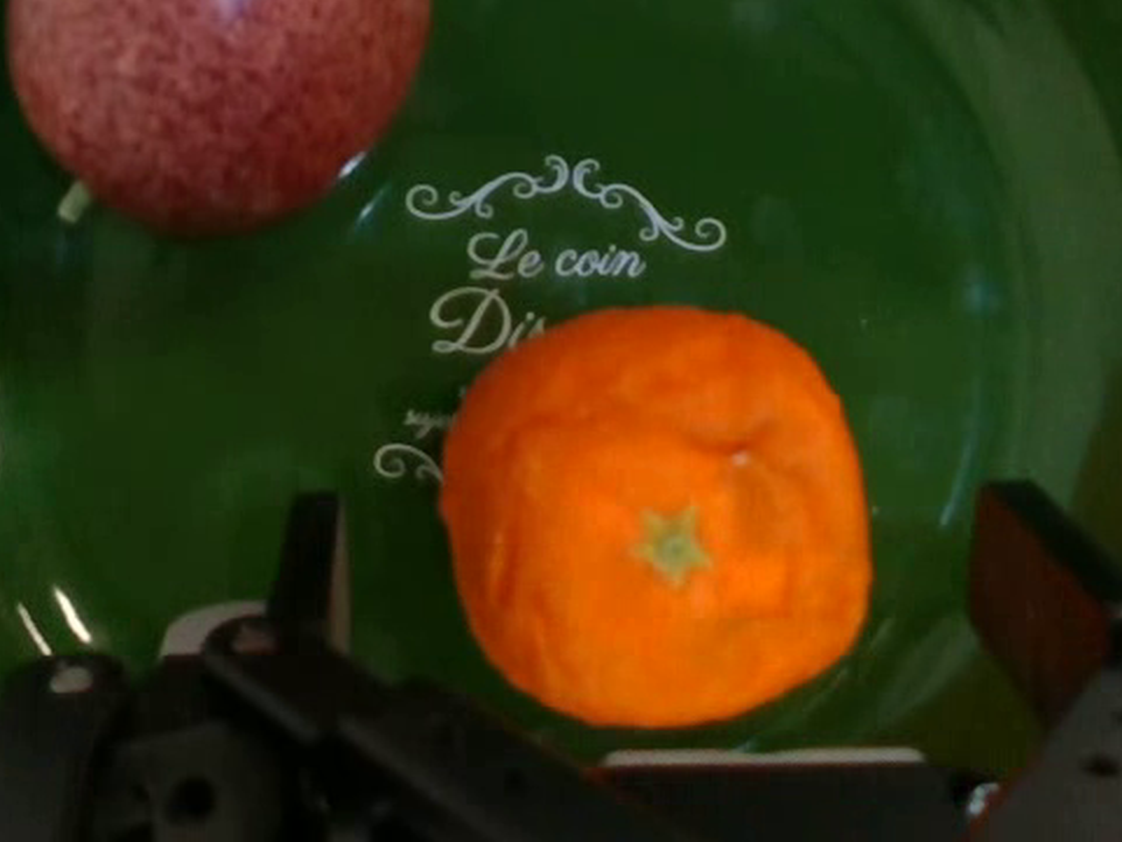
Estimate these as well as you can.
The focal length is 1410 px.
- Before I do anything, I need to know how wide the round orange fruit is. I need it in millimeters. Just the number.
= 57
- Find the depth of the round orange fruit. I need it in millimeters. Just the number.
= 185
